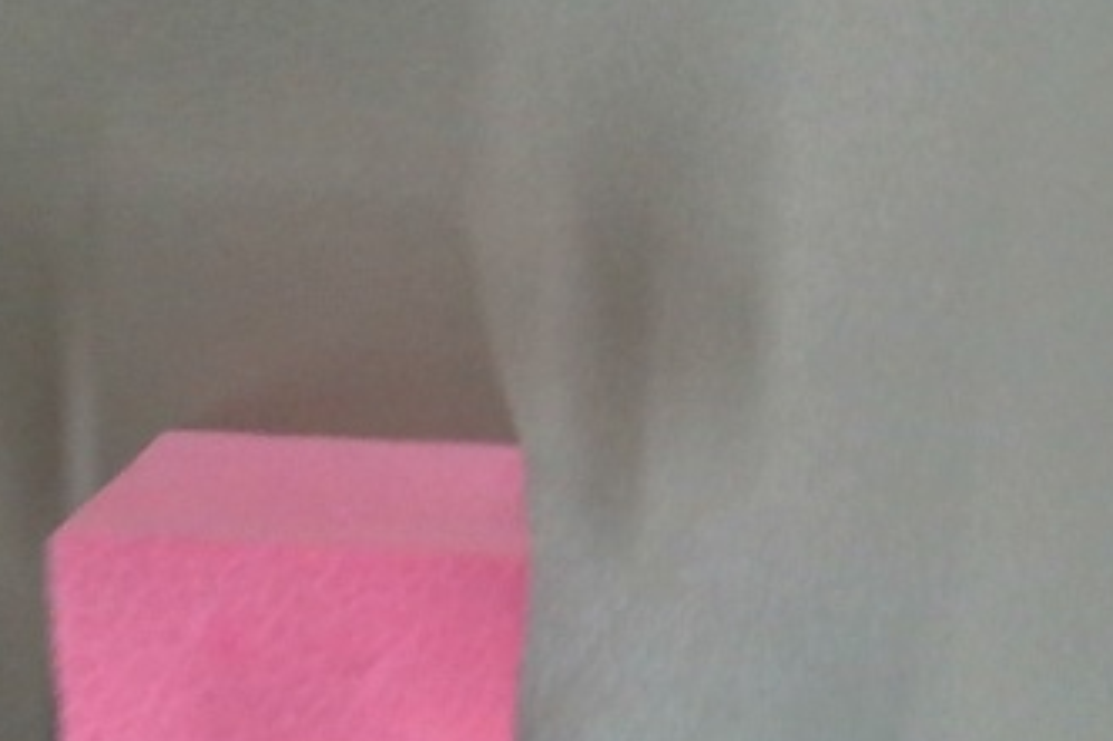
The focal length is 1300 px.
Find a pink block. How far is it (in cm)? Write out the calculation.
Position in the image: (283, 611)
Edges: (61, 702), (510, 721)
Span in pixels = sqrt((510 - 61)**2 + (721 - 702)**2) = 449 px
Physical span ~ 5.2 cm
Distance = focal length * physical span / span in pixels = 1300 * 5.2 / 449 = 15.1 cm
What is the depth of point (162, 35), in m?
0.202
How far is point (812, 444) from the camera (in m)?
0.213
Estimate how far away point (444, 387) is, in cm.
21.2
